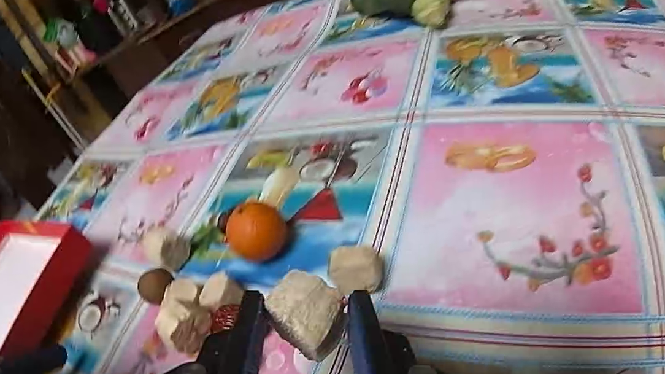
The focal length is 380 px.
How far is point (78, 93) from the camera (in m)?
1.91
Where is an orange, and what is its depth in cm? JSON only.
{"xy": [254, 228], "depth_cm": 19.7}
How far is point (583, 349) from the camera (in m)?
0.11
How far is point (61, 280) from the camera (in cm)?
24.7
